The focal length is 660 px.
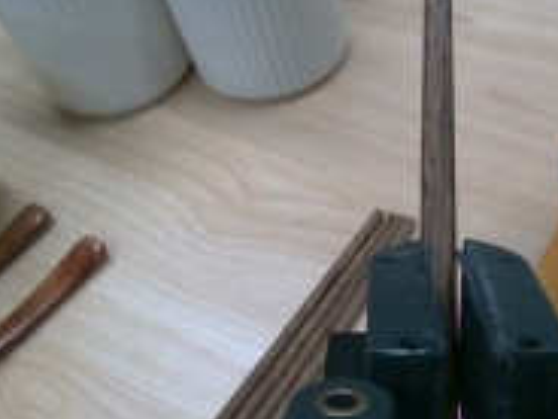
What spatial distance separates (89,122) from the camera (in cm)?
37.9

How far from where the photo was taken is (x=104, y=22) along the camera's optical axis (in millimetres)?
333

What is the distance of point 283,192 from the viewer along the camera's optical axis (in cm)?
30.8

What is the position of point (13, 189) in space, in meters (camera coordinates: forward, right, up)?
(0.356, -0.130, 0.009)

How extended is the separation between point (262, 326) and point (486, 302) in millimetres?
184

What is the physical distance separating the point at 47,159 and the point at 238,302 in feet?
0.496

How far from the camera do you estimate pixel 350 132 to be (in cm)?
32.5

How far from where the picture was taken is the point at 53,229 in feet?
1.082

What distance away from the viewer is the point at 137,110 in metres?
0.375

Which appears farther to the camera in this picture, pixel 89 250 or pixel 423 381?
pixel 89 250

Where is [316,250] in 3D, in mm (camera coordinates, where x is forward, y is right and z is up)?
(280, 17, -18)

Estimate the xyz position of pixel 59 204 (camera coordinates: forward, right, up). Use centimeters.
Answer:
(34.0, -10.4, 0.1)

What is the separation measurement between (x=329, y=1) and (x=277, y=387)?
19.1cm

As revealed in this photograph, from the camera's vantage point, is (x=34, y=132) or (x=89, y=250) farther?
(x=34, y=132)

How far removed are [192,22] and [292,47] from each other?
0.156 feet

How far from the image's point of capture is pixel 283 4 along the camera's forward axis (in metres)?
0.311

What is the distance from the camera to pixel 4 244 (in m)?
0.321

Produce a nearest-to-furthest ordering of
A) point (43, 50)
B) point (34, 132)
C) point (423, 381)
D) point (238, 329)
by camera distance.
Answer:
point (423, 381), point (238, 329), point (43, 50), point (34, 132)

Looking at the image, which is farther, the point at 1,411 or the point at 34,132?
the point at 34,132

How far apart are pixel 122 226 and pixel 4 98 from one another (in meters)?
0.146

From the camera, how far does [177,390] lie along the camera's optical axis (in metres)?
0.254

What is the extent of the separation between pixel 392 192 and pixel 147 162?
12.8 cm

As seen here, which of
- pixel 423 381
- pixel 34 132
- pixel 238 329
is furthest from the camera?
pixel 34 132
